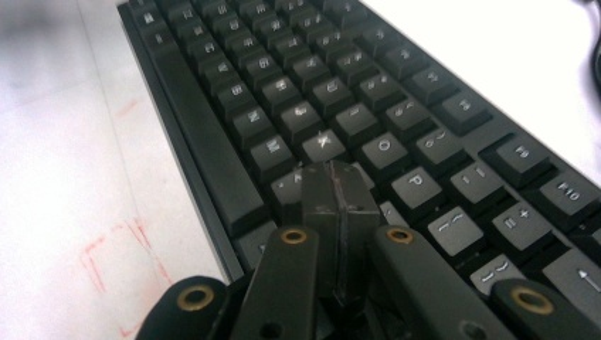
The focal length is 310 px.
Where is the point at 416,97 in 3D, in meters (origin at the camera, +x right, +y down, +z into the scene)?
(0.052, -0.032, 0.137)

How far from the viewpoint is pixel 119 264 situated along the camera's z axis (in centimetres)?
12.6

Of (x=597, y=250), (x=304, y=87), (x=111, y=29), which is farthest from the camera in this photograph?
(x=111, y=29)

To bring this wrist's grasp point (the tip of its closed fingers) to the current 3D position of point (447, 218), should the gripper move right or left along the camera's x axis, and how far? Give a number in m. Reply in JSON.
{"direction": "right", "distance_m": 0.041}

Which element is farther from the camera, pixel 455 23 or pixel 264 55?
pixel 455 23

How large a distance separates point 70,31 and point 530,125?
0.290 metres

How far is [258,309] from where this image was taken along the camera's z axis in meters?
0.051

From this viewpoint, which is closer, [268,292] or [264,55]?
[268,292]

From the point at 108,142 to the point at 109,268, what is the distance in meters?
0.069

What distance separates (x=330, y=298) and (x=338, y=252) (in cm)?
1.3

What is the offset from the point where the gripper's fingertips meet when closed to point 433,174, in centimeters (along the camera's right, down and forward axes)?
(4.1, -0.5, 0.3)

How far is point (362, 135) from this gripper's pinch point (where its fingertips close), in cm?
2.9

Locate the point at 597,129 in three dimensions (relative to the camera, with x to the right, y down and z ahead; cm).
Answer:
(14.0, -1.9, 14.4)

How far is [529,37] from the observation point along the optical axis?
179mm

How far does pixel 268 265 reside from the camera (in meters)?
0.061

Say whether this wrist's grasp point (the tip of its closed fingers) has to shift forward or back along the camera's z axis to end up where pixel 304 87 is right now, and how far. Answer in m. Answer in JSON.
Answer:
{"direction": "forward", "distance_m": 0.031}

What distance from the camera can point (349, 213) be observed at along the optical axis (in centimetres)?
7.3

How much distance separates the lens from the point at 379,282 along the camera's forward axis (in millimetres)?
72

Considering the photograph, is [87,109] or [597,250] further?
[87,109]

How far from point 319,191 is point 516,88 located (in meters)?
0.141

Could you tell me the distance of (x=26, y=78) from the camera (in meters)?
0.191

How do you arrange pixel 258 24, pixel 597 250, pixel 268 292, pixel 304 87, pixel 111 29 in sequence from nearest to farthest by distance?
1. pixel 268 292
2. pixel 597 250
3. pixel 304 87
4. pixel 258 24
5. pixel 111 29

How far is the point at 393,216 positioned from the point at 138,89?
0.521 feet

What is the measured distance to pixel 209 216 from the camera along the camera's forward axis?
11.9 centimetres

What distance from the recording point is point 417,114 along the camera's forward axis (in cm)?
12.7

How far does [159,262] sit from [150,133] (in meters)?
0.070

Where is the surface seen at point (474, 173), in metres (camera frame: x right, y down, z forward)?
(0.063, 0.001, 0.111)
